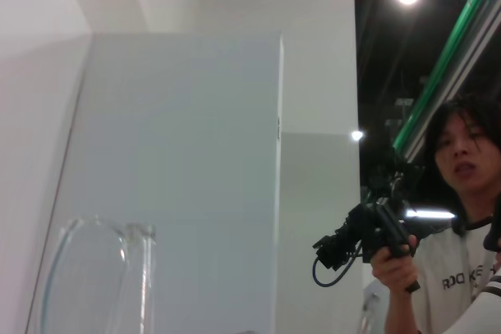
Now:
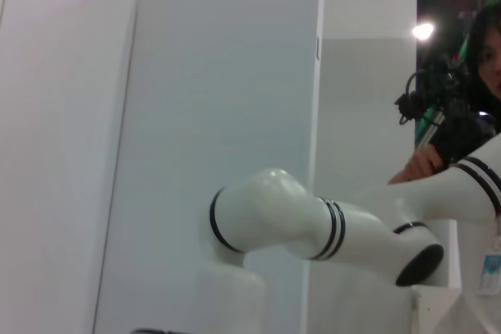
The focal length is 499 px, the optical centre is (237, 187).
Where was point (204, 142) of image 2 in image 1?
[155, 224]
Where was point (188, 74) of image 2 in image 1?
[140, 149]
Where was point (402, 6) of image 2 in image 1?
[345, 107]
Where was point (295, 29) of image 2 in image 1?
[257, 108]
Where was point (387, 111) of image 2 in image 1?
[335, 205]
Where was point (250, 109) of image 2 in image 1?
[210, 189]
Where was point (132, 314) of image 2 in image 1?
out of view
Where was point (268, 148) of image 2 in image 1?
[230, 233]
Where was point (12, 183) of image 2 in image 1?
out of view
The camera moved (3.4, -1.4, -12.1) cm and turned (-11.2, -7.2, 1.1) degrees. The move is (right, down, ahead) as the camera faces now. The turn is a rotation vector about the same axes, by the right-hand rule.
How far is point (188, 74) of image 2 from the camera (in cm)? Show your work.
Match in image 1: (140, 149)
Lens distortion: small
Without the rotation = (140, 149) rotated by (11.2, 7.2, -1.1) degrees = (200, 51)
Disparity in y = 51 − 74 = -23 px
Pixels from centre = 51 − 187 = -136 px
Depth = (focal length × move down − pixels from centre × move ahead) / disparity = (499 × (-1.4) − (-136) × (-12.1)) / (-23) = (-698.6 − 1645.6) / (-23) = -2344.2 / (-23) = 101.9 cm
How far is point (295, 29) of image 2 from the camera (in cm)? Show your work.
Match in image 1: (257, 108)
Lens distortion: small
Without the rotation = (257, 108) rotated by (11.2, 7.2, -1.1) degrees = (321, 0)
Disparity in y = 0 − 29 = -29 px
Pixels from centre = 0 − 187 = -187 px
Depth = (focal length × move down − pixels from centre × move ahead) / disparity = (499 × (-1.4) − (-187) × (-12.1)) / (-29) = (-698.6 − 2262.7) / (-29) = -2961.3 / (-29) = 102.1 cm
